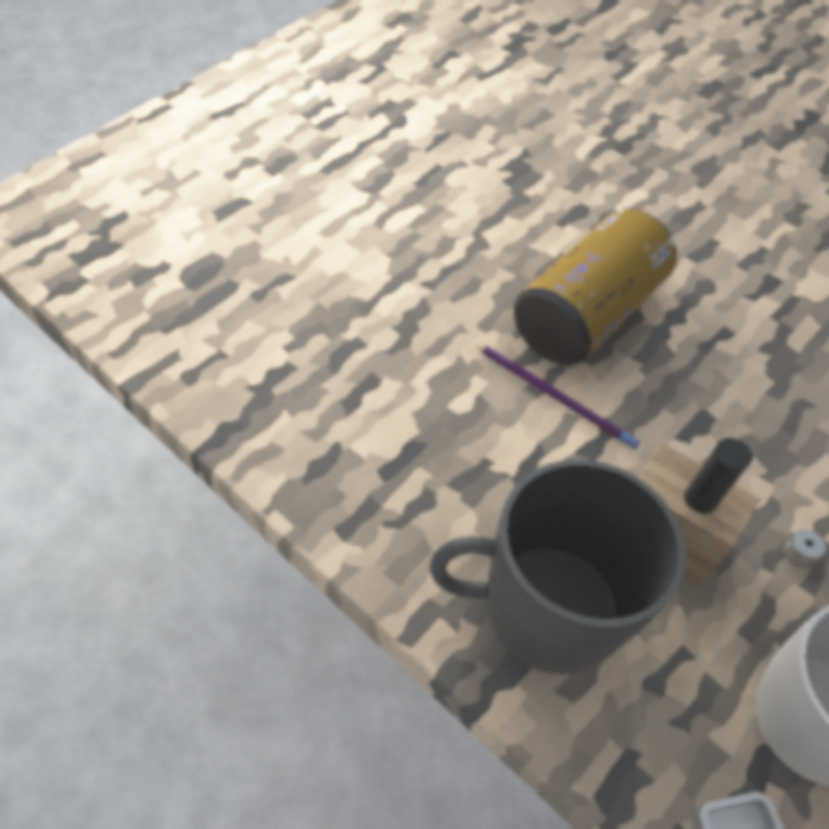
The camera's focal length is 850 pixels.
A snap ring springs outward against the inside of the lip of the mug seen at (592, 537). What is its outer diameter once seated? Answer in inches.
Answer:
3
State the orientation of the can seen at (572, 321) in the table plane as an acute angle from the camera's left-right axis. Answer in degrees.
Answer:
49
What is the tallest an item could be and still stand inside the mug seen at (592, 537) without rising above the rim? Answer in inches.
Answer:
4
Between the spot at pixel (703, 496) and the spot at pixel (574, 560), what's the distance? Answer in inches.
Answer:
4
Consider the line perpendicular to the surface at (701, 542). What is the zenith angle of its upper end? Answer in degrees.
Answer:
89
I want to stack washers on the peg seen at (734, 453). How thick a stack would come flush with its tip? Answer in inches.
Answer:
2
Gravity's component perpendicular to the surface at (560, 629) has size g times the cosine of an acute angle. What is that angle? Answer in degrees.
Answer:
89
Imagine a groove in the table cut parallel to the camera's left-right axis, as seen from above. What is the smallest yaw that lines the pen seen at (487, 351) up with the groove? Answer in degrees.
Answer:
38
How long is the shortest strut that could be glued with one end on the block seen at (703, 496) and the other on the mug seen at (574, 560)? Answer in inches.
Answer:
1
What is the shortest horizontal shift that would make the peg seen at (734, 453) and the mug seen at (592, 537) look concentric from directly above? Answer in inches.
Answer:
4
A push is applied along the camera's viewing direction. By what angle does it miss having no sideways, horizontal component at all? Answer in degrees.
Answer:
35
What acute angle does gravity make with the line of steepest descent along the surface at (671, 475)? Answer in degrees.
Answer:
90
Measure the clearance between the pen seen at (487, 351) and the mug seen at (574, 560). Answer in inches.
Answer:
4
